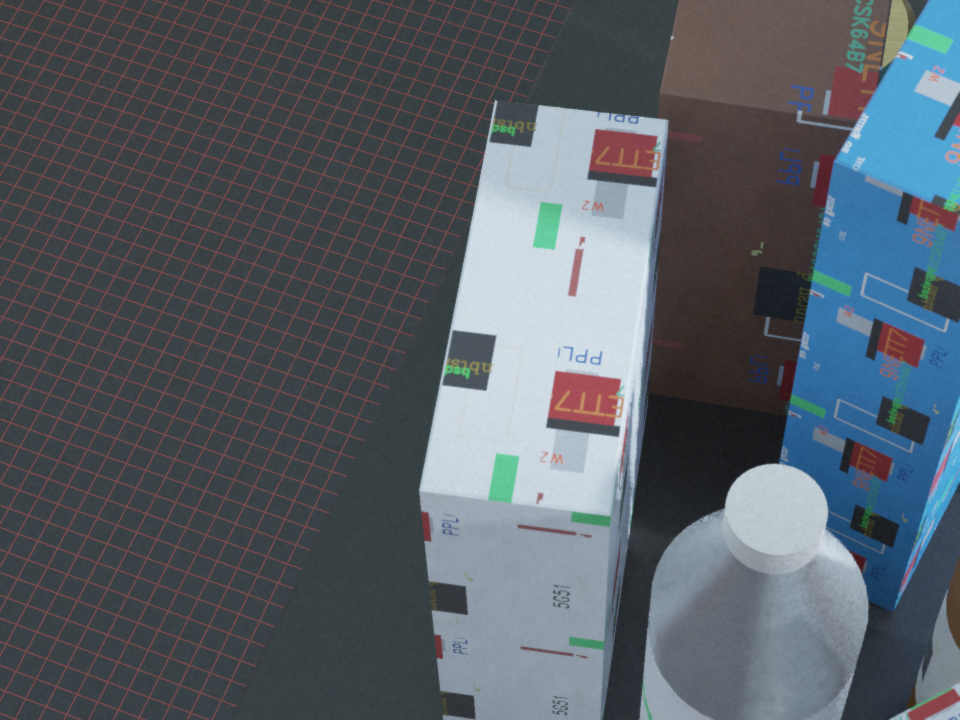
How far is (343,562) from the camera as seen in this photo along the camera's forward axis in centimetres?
92.1

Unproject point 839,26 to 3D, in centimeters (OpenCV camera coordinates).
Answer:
(12.2, -11.3, 79.2)

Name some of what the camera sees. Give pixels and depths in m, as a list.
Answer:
- box (543,413): 0.725 m

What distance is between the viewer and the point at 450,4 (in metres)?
2.09

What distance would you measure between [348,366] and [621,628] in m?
1.01

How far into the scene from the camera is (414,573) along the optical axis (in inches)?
36.12

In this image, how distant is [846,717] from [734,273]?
0.17m

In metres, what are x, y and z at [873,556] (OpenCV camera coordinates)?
(0.148, 0.074, 0.874)

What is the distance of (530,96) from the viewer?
103.4cm

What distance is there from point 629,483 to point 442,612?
9.8 cm

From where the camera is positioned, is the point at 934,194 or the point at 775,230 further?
the point at 775,230

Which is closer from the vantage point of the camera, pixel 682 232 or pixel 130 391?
pixel 682 232

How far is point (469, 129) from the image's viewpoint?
201.8 centimetres

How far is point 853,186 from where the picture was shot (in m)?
0.69

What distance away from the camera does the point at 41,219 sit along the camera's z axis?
78.03 inches

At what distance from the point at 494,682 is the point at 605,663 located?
0.133 ft

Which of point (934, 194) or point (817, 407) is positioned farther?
point (817, 407)

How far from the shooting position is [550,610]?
0.78 metres
